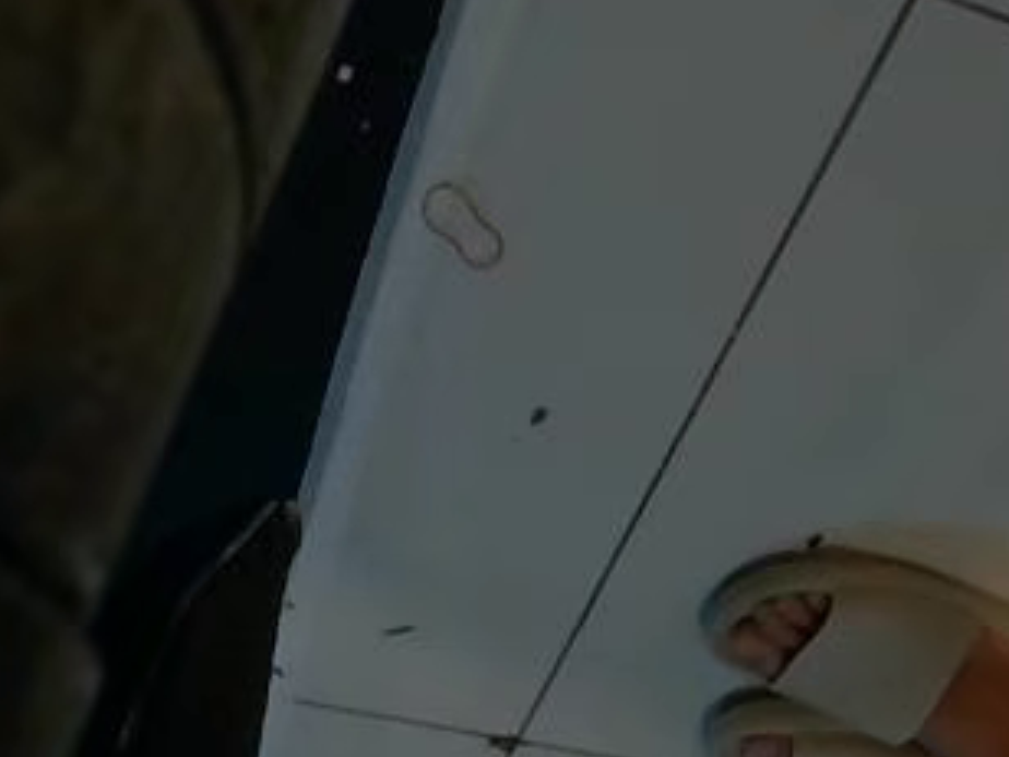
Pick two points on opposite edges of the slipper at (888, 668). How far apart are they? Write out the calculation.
Actual size ≈ 10.4 cm
Edges: (863, 728), (931, 572)
Size in pixels = √((931 - 863)² + (728 - 572)²) = 170 px
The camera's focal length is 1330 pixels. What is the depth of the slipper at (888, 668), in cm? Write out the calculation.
Depth = focal length · actual size / size in pixels = 1330 · 10.4 / 170 = 81.4 cm
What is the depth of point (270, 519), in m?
0.107
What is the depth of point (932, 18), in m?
0.572
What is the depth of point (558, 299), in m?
0.648
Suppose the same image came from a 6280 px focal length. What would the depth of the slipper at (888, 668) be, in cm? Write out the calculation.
Depth = focal length · actual size / size in pixels = 6280 · 10.4 / 170 = 384.2 cm
